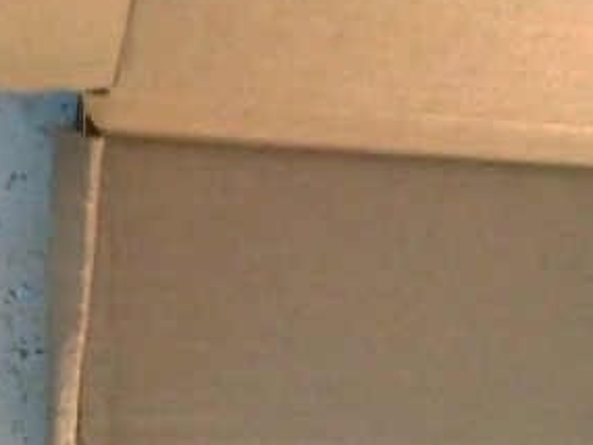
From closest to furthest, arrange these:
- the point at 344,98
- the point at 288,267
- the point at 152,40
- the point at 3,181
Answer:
the point at 152,40 → the point at 344,98 → the point at 3,181 → the point at 288,267

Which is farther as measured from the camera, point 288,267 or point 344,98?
point 288,267

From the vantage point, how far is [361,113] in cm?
17.2

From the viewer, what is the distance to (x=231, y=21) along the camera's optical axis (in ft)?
0.436

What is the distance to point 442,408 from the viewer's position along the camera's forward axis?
23.6 centimetres

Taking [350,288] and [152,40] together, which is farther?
[350,288]

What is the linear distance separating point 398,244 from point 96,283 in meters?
0.082

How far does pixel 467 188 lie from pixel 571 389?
68 mm

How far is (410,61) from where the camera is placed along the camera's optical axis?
0.496ft

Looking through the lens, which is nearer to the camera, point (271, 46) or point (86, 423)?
point (271, 46)

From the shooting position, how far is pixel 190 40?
13.7 cm

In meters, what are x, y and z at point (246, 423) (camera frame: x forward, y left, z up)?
(0.221, 0.014, -0.054)

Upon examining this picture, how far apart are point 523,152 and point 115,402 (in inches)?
4.84

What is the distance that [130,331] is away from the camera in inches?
8.22

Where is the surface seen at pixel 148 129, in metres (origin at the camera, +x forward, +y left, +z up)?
(0.190, 0.035, 0.022)

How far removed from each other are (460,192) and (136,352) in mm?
98

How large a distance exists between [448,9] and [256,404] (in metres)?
0.124

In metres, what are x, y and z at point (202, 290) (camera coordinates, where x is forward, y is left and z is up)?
(0.213, 0.025, -0.018)

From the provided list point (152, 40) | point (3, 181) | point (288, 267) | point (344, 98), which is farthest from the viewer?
point (288, 267)

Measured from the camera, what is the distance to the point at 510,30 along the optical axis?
0.143 metres

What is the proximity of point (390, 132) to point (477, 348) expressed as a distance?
78 mm

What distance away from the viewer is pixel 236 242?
0.703 ft

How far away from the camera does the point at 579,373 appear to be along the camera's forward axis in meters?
0.247
